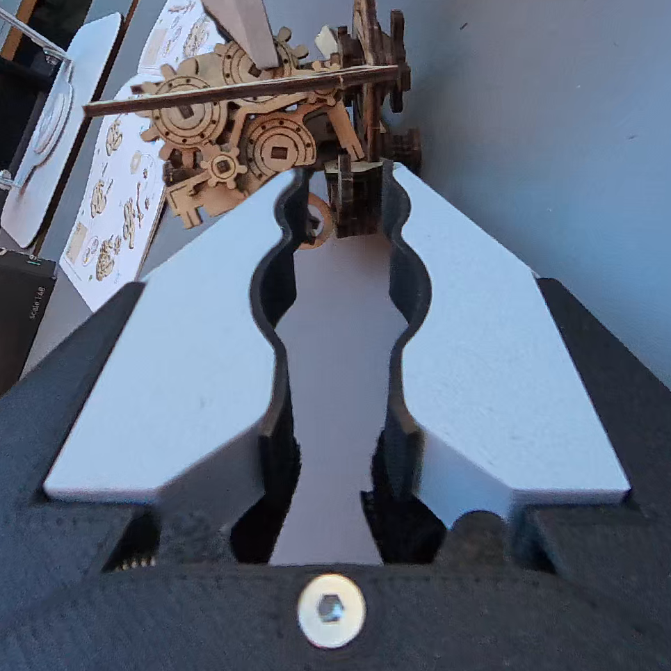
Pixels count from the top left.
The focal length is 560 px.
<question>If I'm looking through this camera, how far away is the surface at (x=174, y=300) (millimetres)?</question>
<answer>92 millimetres from the camera.</answer>
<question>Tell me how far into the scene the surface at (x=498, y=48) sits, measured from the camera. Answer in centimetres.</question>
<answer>It's 15.4 centimetres away.</answer>
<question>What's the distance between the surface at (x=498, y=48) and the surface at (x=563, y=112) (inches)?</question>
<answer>1.4 inches</answer>
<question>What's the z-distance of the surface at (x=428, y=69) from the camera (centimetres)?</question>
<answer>17.4 centimetres, roughly.</answer>
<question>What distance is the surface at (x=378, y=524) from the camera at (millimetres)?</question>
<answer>Somewhere near 162 millimetres.</answer>
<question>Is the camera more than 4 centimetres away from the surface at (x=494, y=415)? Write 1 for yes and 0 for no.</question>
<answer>1</answer>
